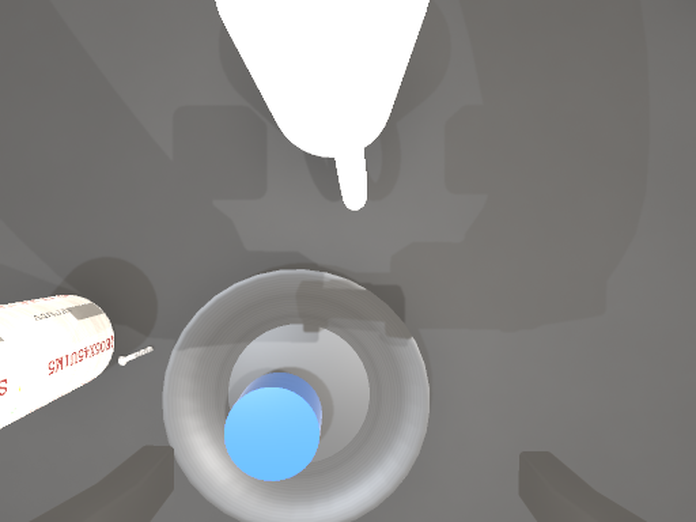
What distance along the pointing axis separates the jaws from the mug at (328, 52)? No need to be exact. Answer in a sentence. It's 5 in.
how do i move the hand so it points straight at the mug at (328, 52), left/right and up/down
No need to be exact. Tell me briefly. About 0 in to the left and 7 in up.
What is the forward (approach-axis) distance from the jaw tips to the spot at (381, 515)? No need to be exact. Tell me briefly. Still 5 in.
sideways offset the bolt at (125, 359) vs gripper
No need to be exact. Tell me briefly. Looks like 5 in to the left.
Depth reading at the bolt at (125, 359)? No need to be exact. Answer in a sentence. The bolt at (125, 359) sits about 10 in away.
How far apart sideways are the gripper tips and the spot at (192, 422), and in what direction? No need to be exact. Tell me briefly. Something like 3 in to the left.
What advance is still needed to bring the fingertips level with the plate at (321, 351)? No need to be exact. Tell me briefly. Still 5 in.
